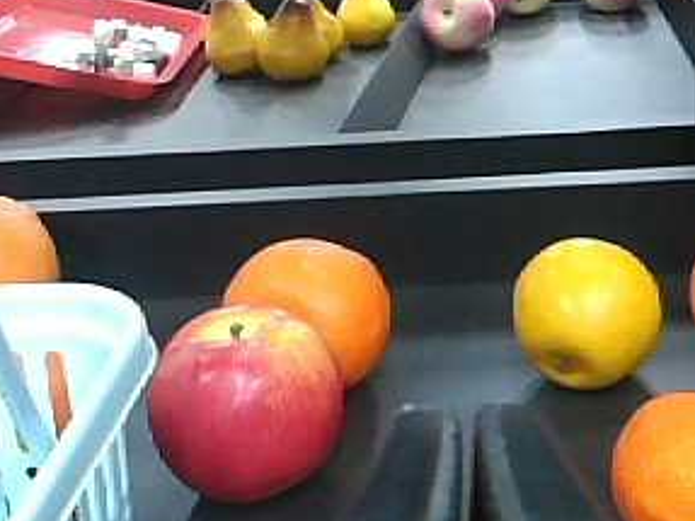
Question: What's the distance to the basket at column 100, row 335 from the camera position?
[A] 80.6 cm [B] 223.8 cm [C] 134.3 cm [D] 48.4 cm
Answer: [D] 48.4 cm

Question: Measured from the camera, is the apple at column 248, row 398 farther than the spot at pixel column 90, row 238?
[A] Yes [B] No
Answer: [B] No

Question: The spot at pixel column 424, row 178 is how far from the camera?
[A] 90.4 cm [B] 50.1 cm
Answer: [A] 90.4 cm

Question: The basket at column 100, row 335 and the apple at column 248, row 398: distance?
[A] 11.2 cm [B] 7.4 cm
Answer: [A] 11.2 cm

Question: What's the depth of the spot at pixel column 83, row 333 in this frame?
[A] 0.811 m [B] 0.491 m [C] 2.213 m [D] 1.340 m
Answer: [B] 0.491 m

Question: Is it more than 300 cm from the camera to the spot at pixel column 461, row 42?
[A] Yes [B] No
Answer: [B] No

